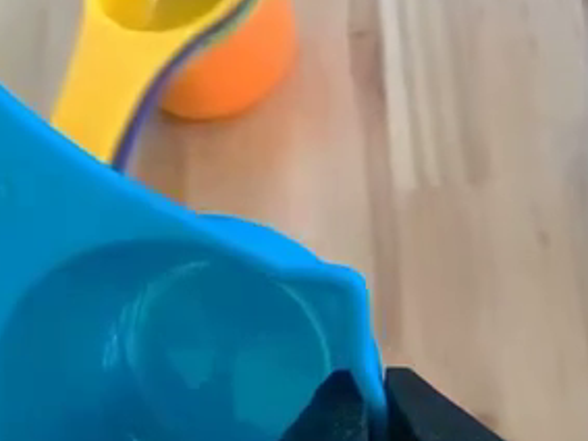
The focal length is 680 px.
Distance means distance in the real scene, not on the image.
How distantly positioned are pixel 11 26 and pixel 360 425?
0.36m

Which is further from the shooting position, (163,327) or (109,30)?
(109,30)

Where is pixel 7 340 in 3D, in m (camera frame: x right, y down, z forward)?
(-0.045, 0.019, 0.105)

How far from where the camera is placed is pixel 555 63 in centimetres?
29.1

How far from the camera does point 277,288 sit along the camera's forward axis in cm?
11.5

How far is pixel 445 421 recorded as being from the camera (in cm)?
8.2

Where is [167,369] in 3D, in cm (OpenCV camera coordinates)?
(-2.3, 2.8, 12.4)

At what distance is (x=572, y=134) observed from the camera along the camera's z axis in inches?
10.91

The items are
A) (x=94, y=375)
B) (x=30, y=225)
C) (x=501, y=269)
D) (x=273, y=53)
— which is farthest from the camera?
(x=273, y=53)

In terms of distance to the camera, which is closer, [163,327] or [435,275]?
[163,327]

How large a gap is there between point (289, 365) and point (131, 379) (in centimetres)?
3.1

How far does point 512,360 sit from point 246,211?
0.421ft

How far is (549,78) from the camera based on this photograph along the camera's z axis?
289 mm

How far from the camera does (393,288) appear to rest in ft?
0.89

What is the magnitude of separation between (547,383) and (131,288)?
0.590 ft

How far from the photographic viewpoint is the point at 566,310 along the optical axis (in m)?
0.25

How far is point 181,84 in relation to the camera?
294 mm

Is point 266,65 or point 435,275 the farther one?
point 266,65

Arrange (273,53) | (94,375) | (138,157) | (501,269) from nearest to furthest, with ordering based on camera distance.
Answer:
1. (94,375)
2. (501,269)
3. (273,53)
4. (138,157)

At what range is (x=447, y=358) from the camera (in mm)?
254

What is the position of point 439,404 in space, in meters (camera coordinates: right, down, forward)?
(0.020, 0.025, 0.088)

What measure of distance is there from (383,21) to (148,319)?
23.6cm

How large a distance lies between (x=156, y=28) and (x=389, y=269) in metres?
0.15
